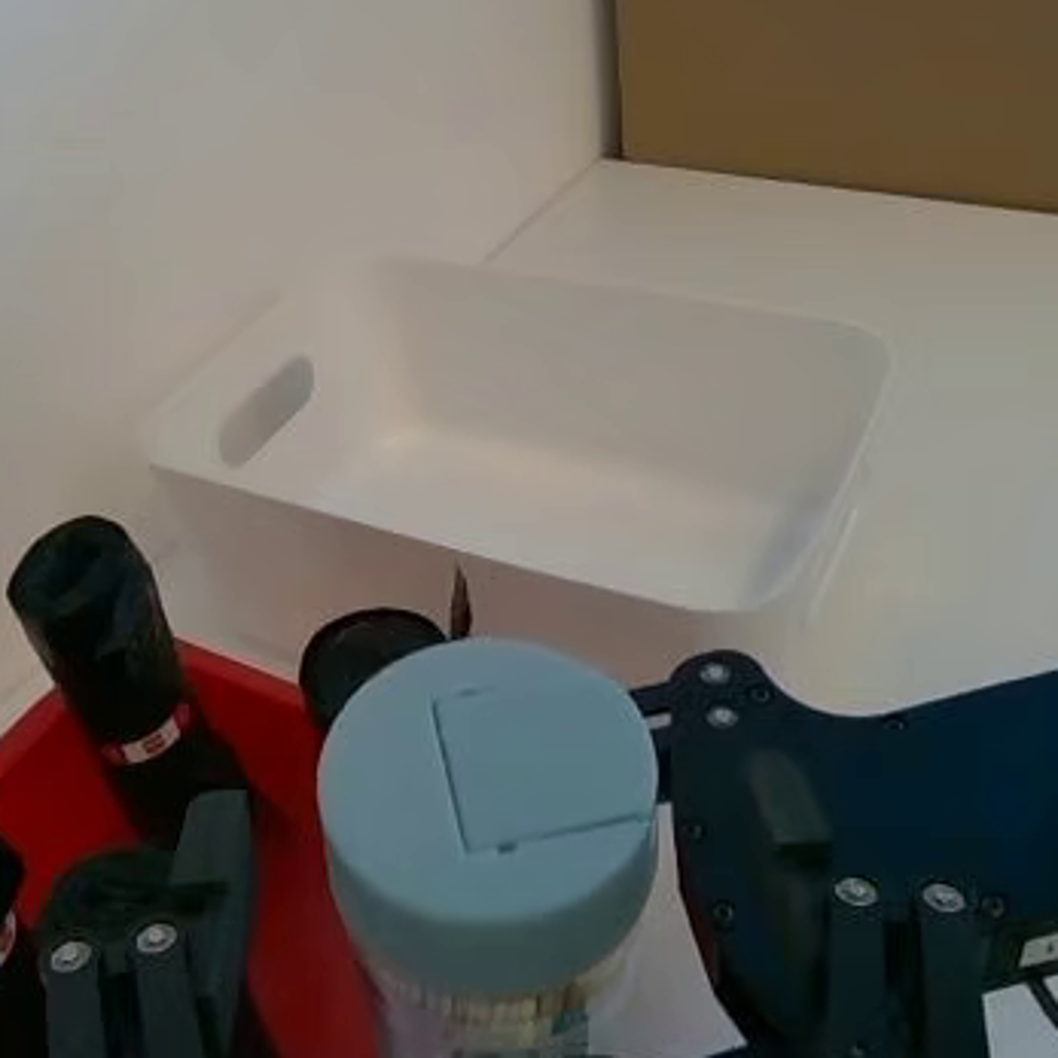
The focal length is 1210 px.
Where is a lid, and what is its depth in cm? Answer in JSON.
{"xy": [492, 769], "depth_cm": 16.5}
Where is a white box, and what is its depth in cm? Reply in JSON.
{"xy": [629, 458], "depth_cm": 62.9}
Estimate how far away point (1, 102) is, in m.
0.506
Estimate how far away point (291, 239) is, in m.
0.686
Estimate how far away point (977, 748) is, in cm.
20.3
